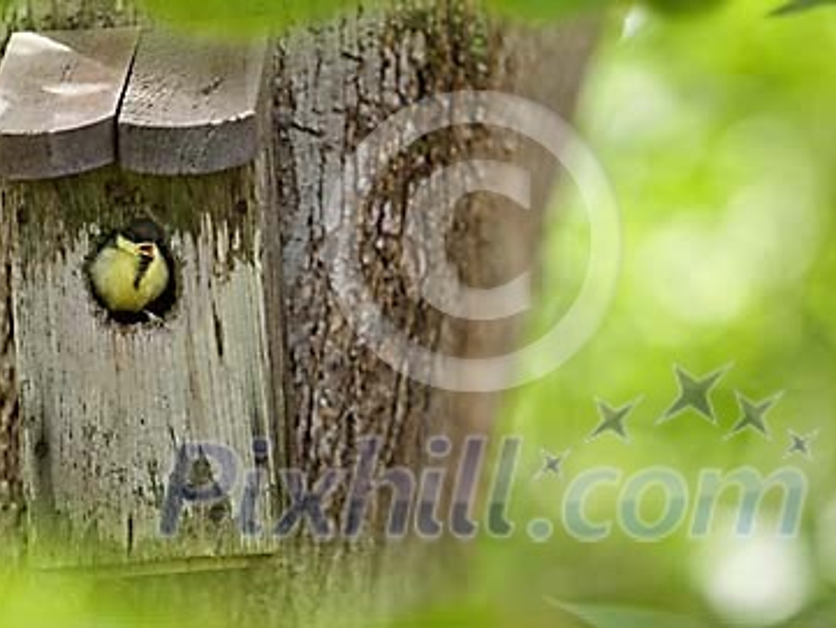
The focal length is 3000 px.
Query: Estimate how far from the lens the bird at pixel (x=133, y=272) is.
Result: 1.37 meters
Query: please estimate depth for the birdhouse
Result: 1.39 meters
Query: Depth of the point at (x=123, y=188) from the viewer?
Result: 1.38 meters
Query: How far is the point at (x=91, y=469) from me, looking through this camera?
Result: 1.41 meters
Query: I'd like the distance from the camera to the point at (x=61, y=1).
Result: 1.40 meters
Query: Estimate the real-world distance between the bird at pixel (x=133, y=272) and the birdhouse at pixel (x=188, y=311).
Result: 0.03 meters
